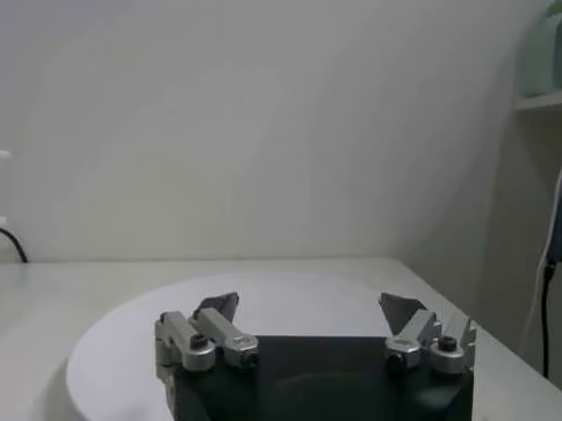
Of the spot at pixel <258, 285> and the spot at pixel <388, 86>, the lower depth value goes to the spot at pixel <258, 285>.
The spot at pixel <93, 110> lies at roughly 59.8 cm from the camera.
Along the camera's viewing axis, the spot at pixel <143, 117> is 60.1 cm out.
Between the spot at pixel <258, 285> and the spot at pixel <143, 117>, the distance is 32.9 cm.
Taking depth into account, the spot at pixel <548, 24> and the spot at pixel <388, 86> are 26.9 cm apart.
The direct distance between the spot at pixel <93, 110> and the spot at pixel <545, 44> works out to 73.3 cm.
